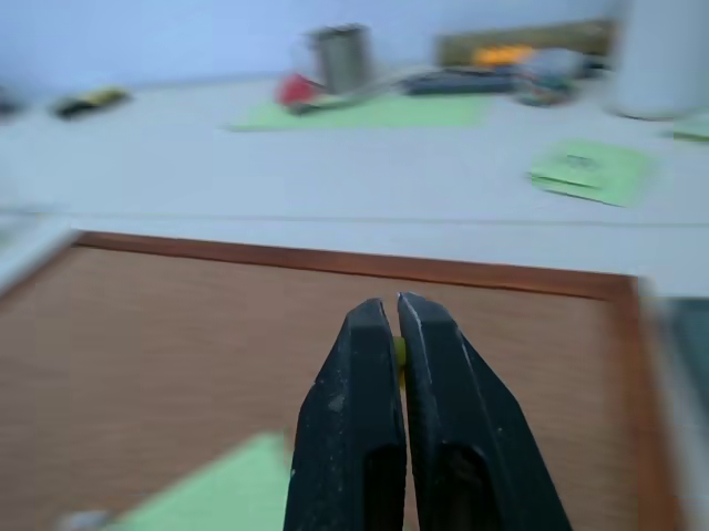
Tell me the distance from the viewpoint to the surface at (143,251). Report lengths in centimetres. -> Roughly 32.1 cm.
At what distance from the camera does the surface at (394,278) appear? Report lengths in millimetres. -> Roughly 251 mm.
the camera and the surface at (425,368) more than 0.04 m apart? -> Yes.
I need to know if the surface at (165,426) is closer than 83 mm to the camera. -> No.
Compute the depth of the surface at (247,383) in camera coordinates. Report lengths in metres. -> Roughly 0.208 m.
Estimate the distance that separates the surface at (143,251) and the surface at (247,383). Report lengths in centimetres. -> Roughly 16.7 cm.
